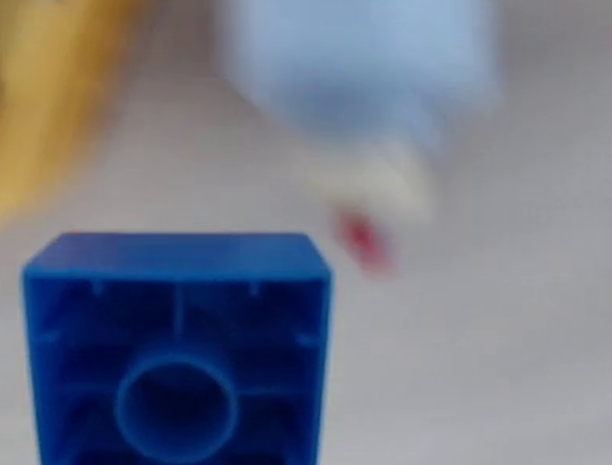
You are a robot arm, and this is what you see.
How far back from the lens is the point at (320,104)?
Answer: approximately 123 mm
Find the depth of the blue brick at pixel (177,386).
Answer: approximately 62 mm
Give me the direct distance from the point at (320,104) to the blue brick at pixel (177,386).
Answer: approximately 74 mm
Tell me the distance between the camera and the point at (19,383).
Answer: approximately 220 mm
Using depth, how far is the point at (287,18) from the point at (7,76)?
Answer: approximately 137 mm
